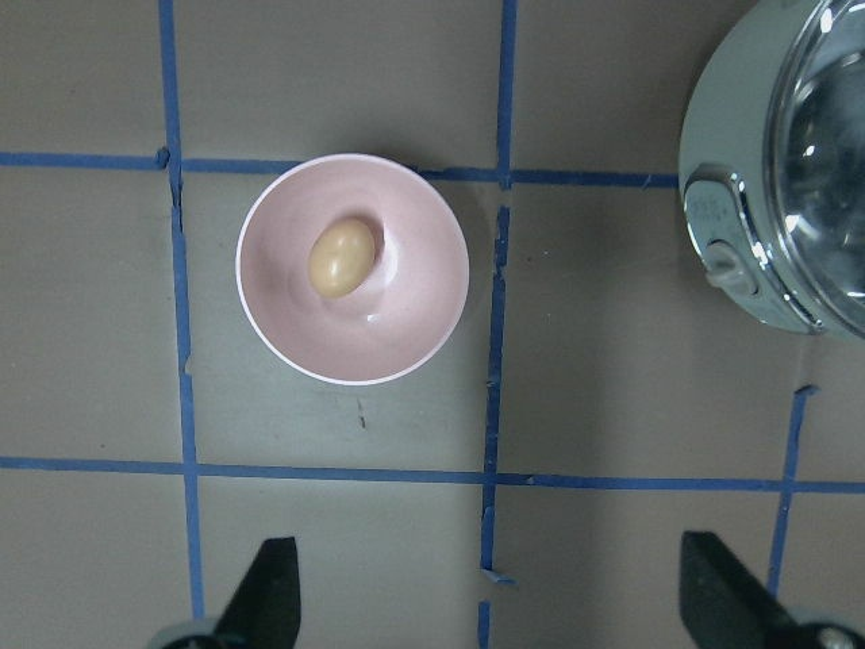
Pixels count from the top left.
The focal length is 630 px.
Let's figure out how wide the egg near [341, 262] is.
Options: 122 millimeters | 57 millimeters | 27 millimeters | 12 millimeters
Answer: 57 millimeters
